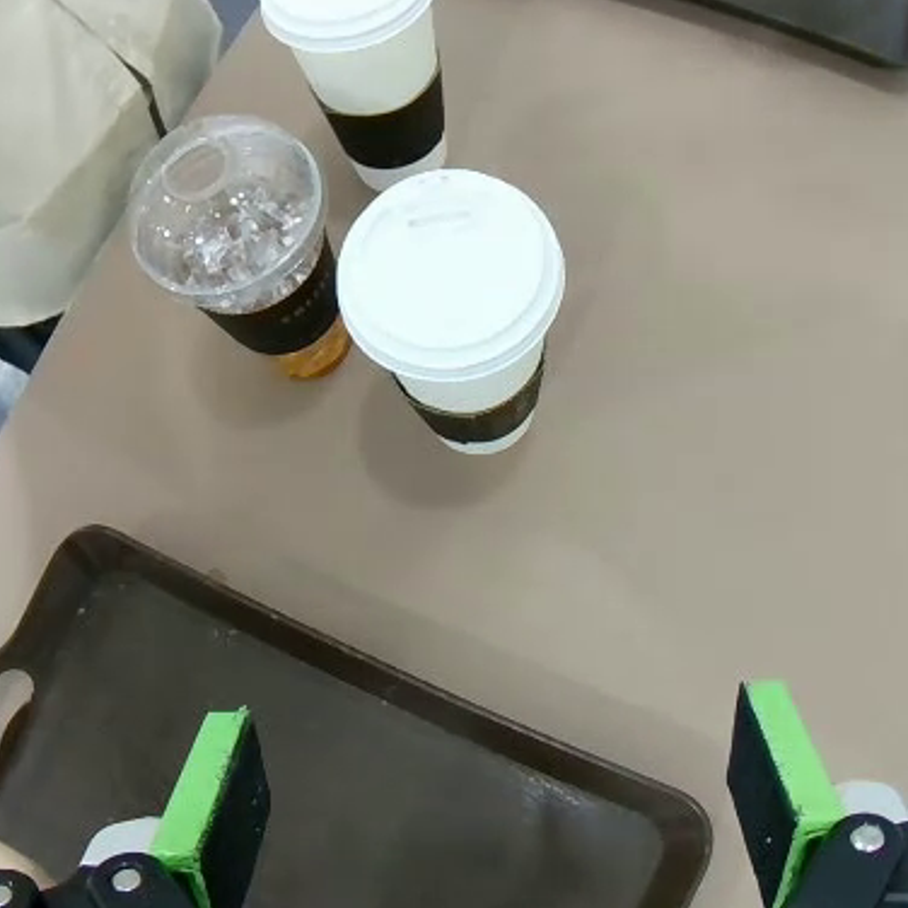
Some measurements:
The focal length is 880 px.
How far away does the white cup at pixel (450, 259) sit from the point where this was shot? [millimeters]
Roughly 332 mm.
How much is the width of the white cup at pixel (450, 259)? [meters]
That'd be about 0.083 m.
